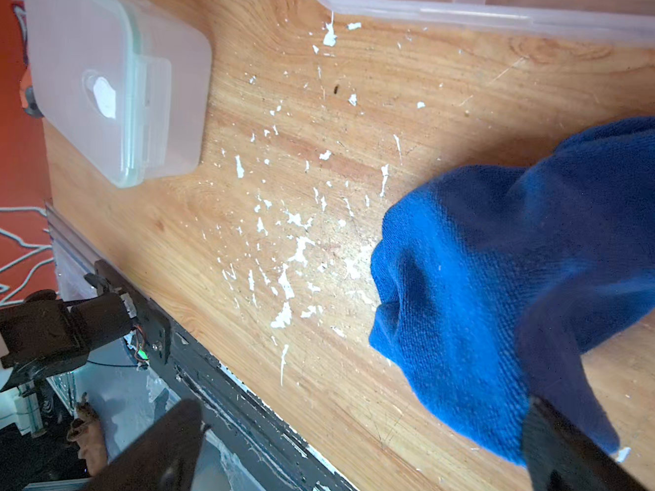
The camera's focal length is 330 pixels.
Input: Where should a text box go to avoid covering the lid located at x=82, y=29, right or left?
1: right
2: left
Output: 1
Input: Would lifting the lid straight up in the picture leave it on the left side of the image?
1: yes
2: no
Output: 1
